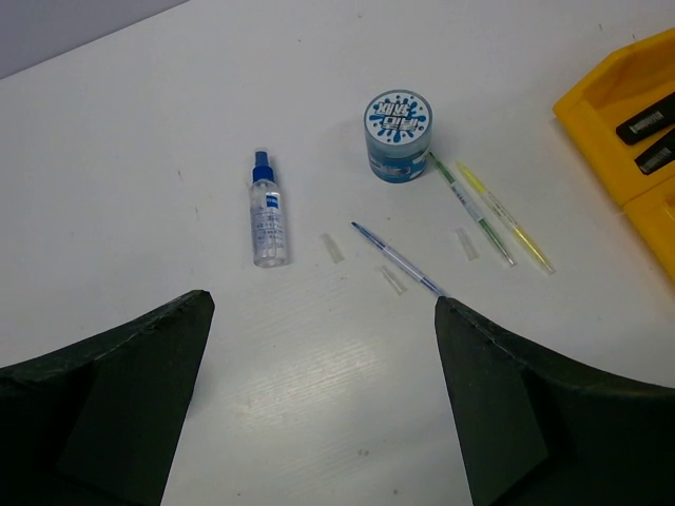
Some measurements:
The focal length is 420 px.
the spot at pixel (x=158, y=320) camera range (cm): 11.1
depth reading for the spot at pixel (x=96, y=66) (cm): 55.3
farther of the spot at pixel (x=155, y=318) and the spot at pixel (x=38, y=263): spot at pixel (x=38, y=263)
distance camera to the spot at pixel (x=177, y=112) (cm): 50.9
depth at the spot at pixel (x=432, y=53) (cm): 48.4
